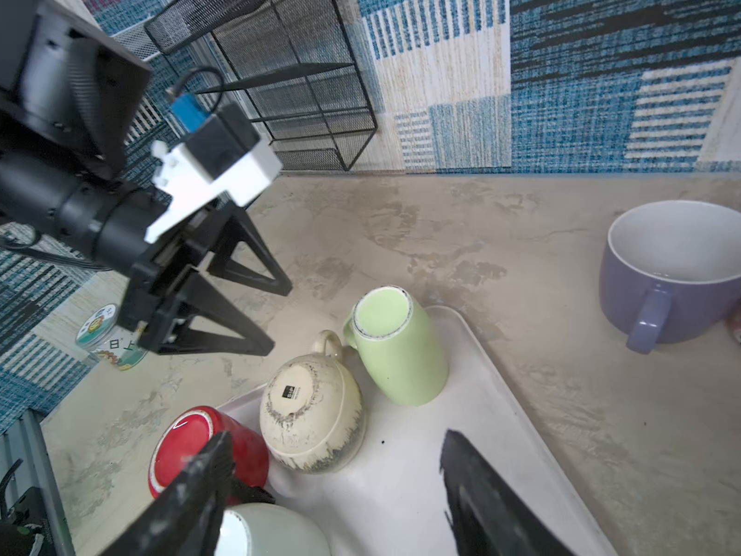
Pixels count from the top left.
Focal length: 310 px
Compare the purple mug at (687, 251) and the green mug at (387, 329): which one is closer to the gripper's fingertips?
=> The green mug.
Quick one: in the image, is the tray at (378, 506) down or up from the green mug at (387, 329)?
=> Down.
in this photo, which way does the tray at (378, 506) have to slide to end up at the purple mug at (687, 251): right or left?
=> Right.
